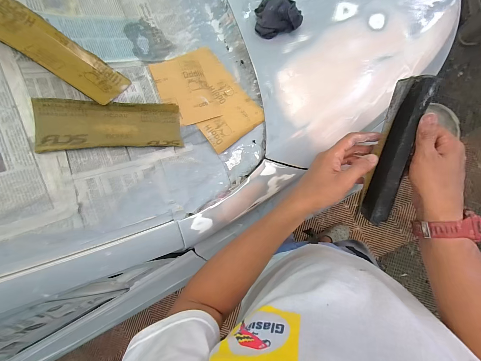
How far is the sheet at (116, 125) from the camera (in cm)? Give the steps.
Edge pixels: (35, 125), (179, 118)
True size ≈ 26.5 cm
Size in pixels = √((179 − 35)² + (125 − 118)²) = 144 px
Focal length ≈ 220 px
Distance from the camera = focal length × true size / size in pixels = 220 × 26.5 / 144 = 40.5 cm
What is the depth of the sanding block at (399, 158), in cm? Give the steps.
Edge pixels: (420, 75), (366, 219)
True size ≈ 24.9 cm
Size in pixels = √((420 − 366)² + (219 − 75)²) = 154 px
Distance from the camera = focal length × true size / size in pixels = 220 × 24.9 / 154 = 35.6 cm
